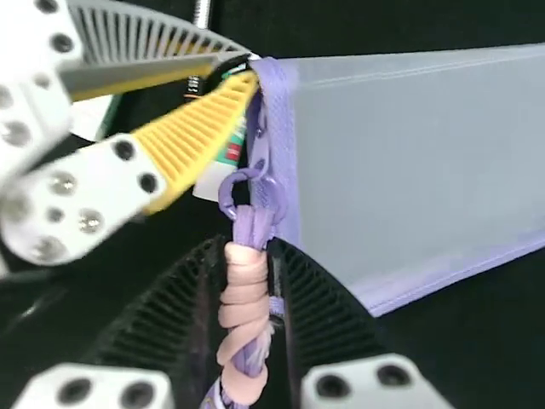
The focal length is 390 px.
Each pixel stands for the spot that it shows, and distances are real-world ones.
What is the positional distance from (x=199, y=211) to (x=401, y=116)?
0.126 meters

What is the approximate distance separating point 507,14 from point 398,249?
0.156 meters

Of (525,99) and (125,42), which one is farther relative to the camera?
(525,99)

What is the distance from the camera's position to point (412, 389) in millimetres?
72

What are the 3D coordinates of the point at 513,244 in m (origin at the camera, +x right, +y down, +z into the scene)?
(0.155, 0.029, 0.245)

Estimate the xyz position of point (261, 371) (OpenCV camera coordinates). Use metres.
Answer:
(-0.002, 0.054, 0.120)

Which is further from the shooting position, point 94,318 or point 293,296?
point 94,318

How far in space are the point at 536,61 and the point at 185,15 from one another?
210 millimetres

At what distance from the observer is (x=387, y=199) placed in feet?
0.715

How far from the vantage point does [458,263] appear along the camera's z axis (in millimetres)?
240

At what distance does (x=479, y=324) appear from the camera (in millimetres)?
247

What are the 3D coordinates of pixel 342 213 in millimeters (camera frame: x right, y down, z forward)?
(41, 8, 209)

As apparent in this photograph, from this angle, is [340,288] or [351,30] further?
[351,30]

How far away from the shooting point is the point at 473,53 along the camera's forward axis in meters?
0.226

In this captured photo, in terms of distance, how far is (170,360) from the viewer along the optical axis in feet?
0.263

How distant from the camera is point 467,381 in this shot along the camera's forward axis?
9.81 inches

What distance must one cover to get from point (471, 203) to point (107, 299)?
0.729 ft

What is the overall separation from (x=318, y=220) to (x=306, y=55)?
9.5 centimetres

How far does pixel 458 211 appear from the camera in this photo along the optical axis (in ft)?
0.766

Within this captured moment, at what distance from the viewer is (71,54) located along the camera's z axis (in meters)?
0.103
